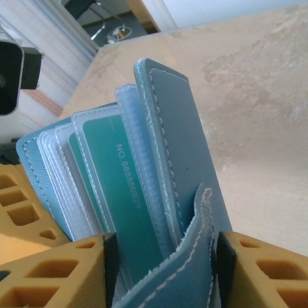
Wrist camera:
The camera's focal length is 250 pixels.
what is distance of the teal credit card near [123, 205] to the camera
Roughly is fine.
10 centimeters
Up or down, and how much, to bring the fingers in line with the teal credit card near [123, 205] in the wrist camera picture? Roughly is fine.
up 1 centimeter
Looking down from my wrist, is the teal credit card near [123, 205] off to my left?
yes
